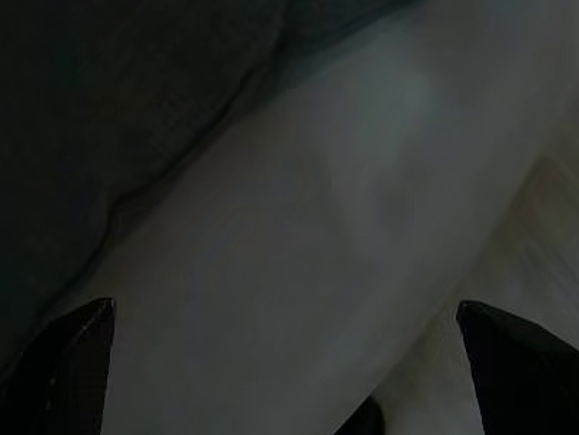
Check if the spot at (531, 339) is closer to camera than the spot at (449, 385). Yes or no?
yes
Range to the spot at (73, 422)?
Depth: 3.2 in.
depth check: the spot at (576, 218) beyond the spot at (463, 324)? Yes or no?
yes
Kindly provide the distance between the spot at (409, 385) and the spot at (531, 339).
Just about 19.7 in.
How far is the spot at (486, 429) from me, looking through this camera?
4.2 in.
